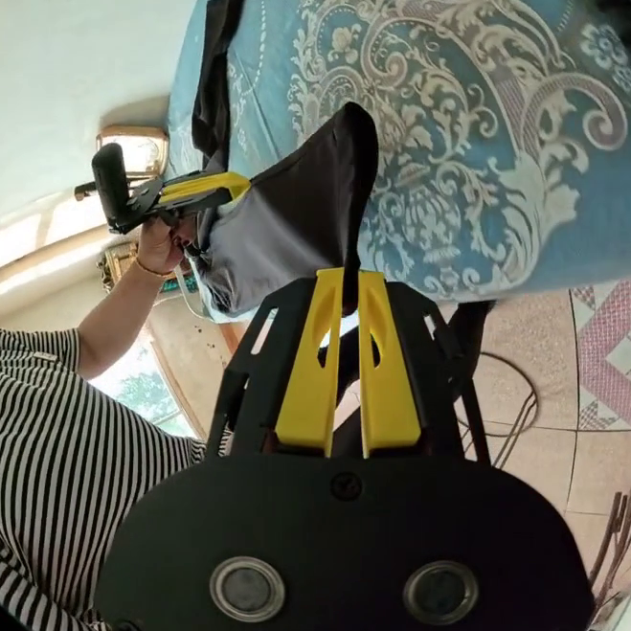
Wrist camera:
Seen from the camera, the spot at (x=509, y=191) lies at a depth of 167 millimetres.
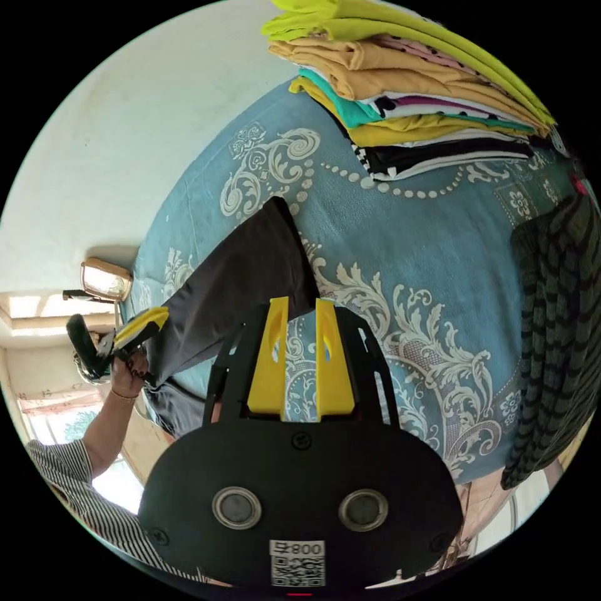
Seen from the camera, the spot at (x=193, y=200) lies at a depth of 378 millimetres.
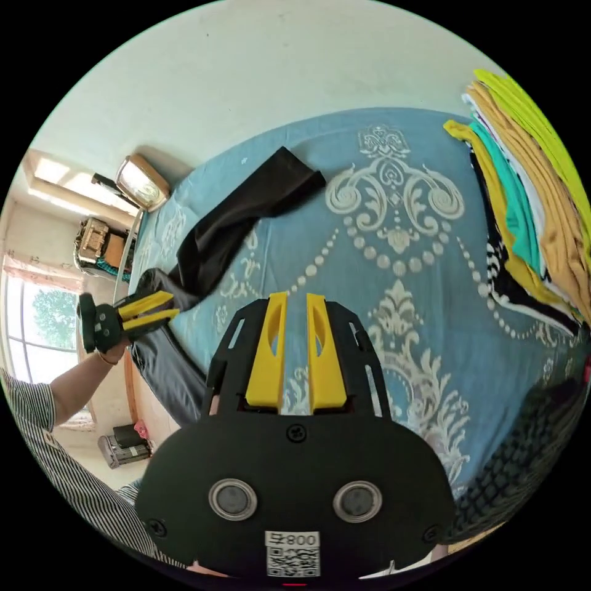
Seen from the camera, the spot at (x=176, y=226) lies at a depth of 543 millimetres.
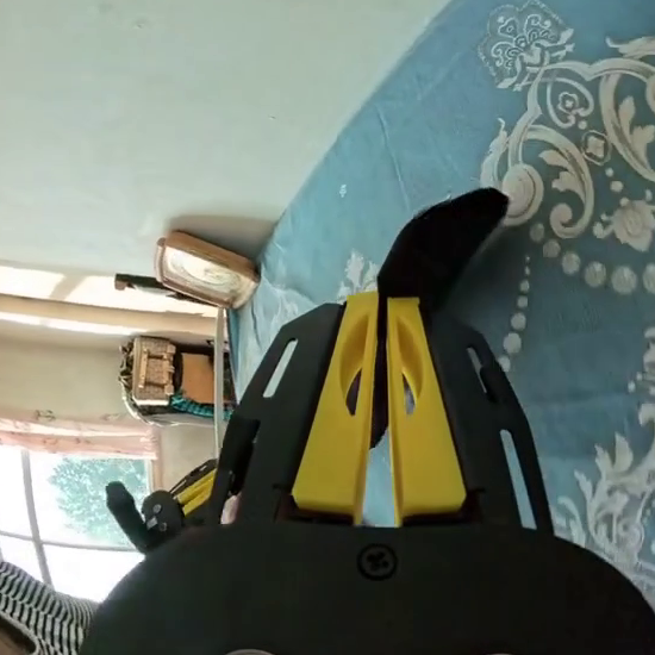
Seen from the camera, the spot at (x=565, y=56) lies at a depth of 188 millimetres.
